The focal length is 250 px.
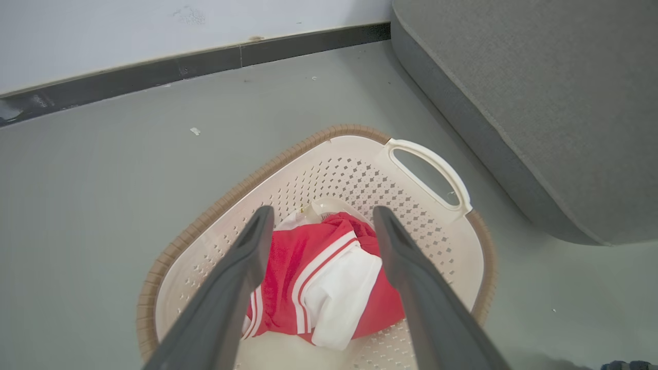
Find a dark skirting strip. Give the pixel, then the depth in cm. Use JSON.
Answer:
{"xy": [154, 71], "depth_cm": 38.8}

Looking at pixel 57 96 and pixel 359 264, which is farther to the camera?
pixel 57 96

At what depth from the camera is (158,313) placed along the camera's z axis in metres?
0.176

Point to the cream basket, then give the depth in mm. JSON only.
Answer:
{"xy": [308, 142], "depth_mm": 248}

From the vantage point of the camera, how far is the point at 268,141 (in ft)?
1.318

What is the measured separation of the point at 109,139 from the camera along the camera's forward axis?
334 mm

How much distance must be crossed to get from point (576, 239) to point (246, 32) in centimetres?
61.8

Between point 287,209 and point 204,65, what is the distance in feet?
0.970

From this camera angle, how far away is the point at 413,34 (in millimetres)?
433

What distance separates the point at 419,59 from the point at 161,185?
461mm

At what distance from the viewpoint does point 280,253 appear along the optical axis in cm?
26.3

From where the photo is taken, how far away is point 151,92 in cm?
38.3

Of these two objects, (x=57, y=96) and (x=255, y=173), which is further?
(x=57, y=96)

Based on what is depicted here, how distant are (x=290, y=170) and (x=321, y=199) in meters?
0.116

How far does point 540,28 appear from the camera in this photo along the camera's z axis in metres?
0.294

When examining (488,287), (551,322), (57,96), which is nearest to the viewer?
(488,287)

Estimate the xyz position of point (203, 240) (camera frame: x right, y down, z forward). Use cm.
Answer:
(-10.5, 5.4, 20.9)

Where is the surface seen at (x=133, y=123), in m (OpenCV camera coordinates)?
(-0.282, -0.077, 0.354)

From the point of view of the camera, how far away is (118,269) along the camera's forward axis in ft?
0.900

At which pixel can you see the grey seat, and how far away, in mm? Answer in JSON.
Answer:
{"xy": [540, 103], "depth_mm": 318}

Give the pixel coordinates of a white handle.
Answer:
[436, 169]
